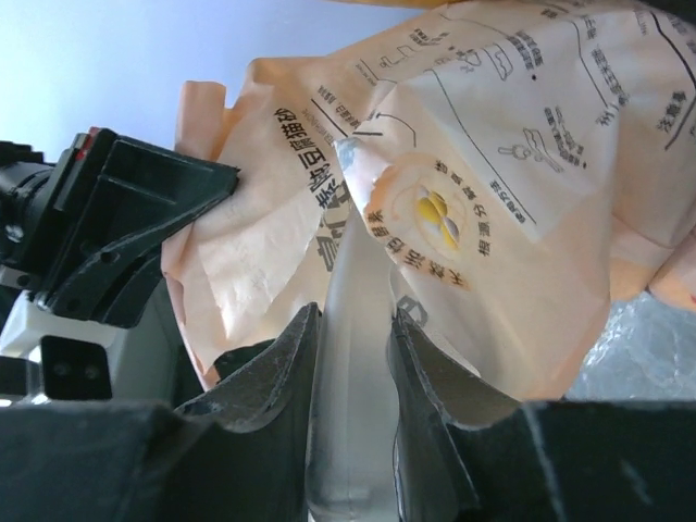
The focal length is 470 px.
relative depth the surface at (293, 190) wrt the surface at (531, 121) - 5.2 centimetres
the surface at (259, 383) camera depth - 8.8 centimetres
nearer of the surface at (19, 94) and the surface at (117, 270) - The surface at (117, 270)
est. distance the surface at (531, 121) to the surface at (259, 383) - 12.5 centimetres
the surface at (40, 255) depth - 24.4 centimetres
